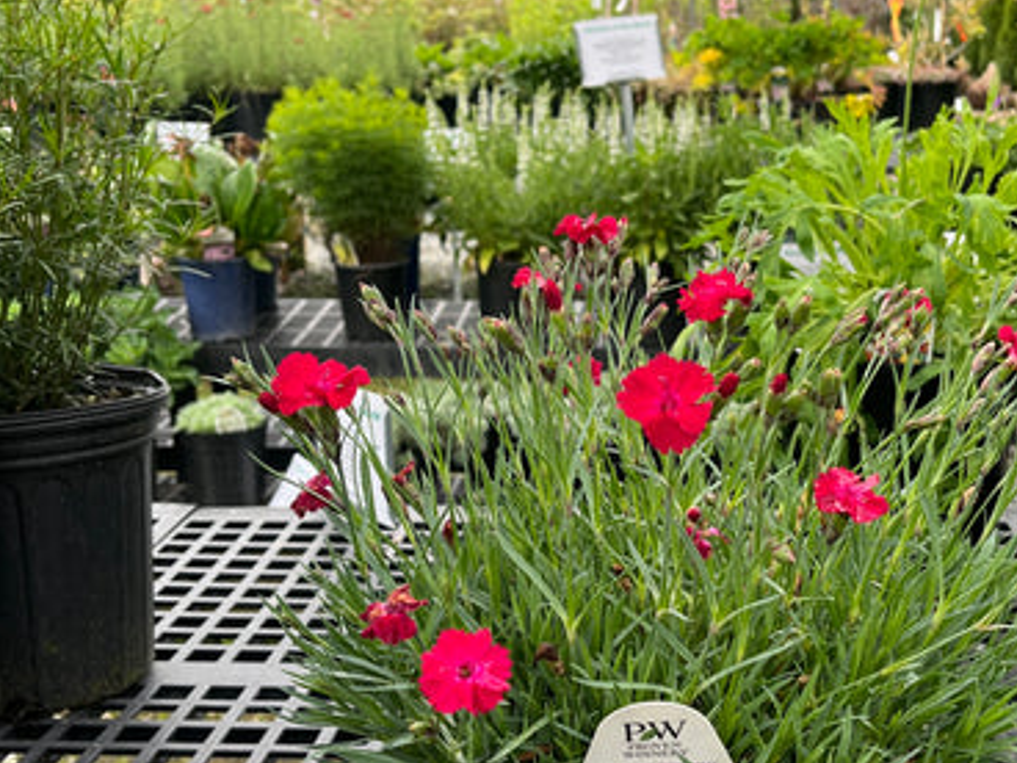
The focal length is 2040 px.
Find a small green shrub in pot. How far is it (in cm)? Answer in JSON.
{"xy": [355, 164], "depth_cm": 321.4}
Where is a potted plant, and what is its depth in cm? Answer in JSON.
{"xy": [672, 689], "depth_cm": 85.2}
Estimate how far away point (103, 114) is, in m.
1.45
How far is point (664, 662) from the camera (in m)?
0.89
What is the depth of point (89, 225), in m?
1.43
